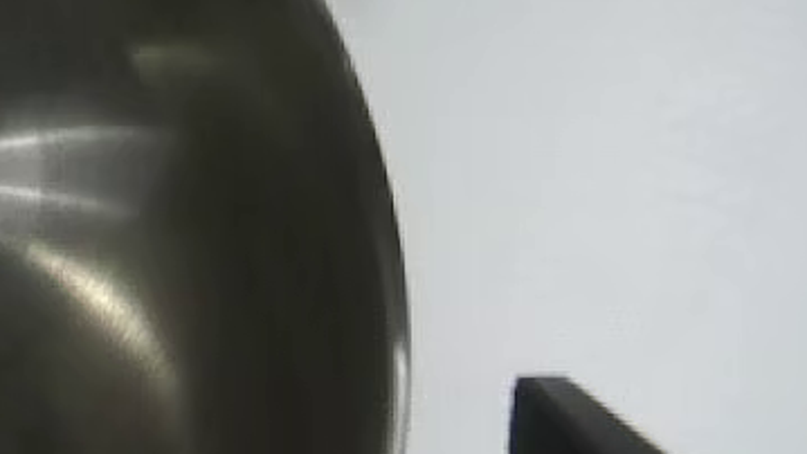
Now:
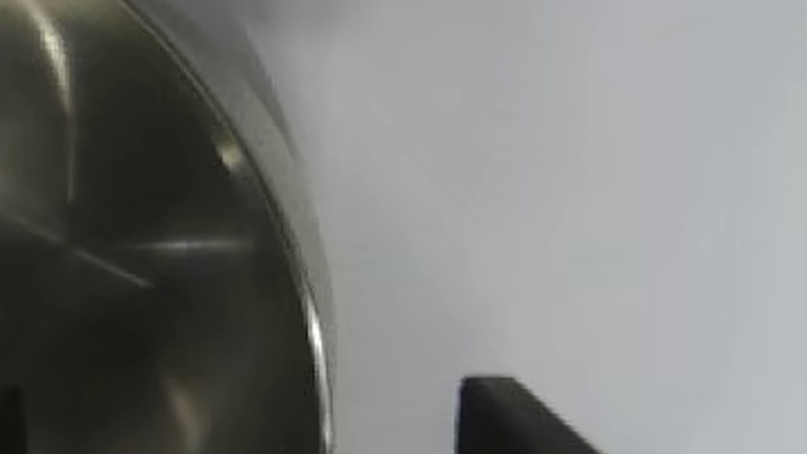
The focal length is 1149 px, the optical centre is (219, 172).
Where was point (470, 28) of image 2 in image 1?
out of view
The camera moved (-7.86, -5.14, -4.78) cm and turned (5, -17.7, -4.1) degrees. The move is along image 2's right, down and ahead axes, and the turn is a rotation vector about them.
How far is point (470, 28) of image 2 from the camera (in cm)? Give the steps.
Same point in image 1: out of view, so can't triangulate
Estimated depth ≈ 27.6 cm
